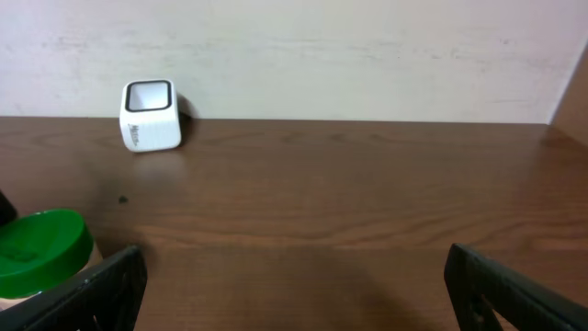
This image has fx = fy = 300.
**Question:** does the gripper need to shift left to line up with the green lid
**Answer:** yes

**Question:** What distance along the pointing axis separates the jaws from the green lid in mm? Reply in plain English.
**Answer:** About 95 mm along the axis.

